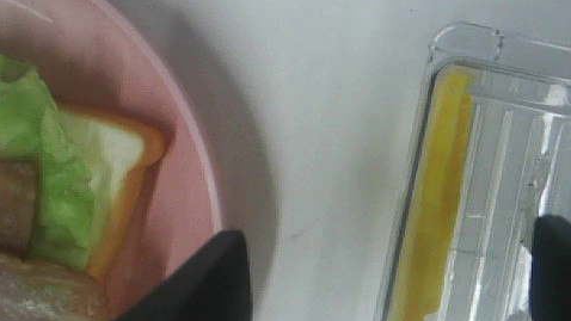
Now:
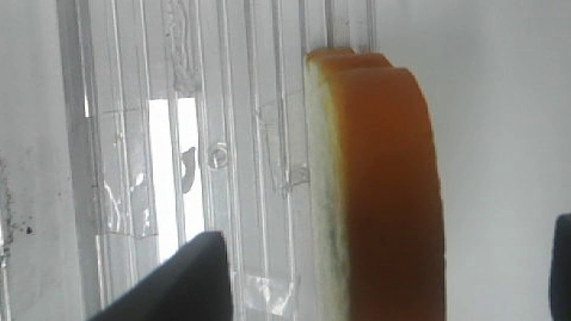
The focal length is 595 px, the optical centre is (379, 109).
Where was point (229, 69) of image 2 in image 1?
out of view
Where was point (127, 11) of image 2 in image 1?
[489, 146]
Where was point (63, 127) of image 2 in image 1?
[389, 251]
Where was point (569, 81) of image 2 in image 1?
out of view
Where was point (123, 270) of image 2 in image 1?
out of view
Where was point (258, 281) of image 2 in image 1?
out of view
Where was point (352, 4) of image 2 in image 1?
out of view
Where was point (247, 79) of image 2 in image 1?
out of view
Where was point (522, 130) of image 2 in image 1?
out of view
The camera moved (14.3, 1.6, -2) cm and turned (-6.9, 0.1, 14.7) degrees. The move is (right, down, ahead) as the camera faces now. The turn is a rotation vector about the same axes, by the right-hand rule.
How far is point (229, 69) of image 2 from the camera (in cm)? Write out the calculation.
In image 1: out of view, so can't triangulate
Estimated depth: about 24.9 cm
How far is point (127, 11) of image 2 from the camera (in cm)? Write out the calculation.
In image 1: (489, 146)
Lens distortion: small
Without the rotation = (489, 146) rotated by (6.9, -0.1, -14.7) degrees = (485, 46)
Disparity in x = 485 - 127 = 358 px
Pixels from centre = 485 - 379 = 106 px
Depth = (focal length * move right - pixels from centre * move ahead) / disparity = (595 * 14.3 - 106 * (-2)) / 358 = (8508.5 - (-212)) / 358 = 8720.5 / 358 = 24.4 cm
